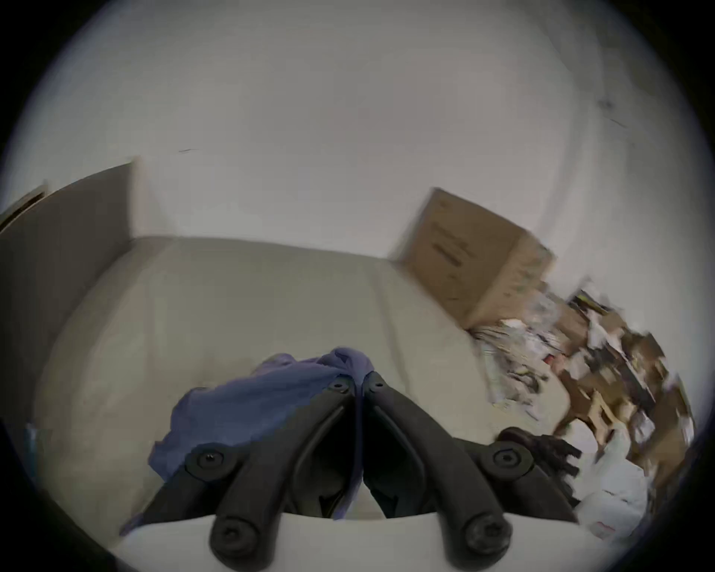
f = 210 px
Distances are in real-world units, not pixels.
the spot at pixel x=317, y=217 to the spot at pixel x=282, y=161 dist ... 0.311 m
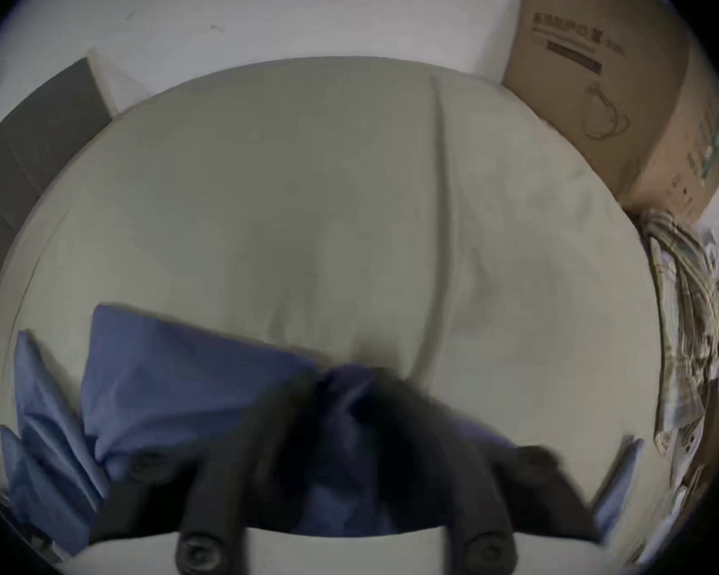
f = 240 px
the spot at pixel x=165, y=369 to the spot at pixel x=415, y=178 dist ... 0.210 m
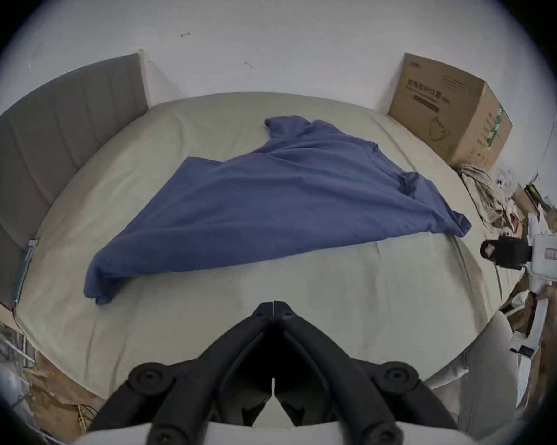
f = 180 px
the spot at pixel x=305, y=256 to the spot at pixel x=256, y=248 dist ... 0.058 m
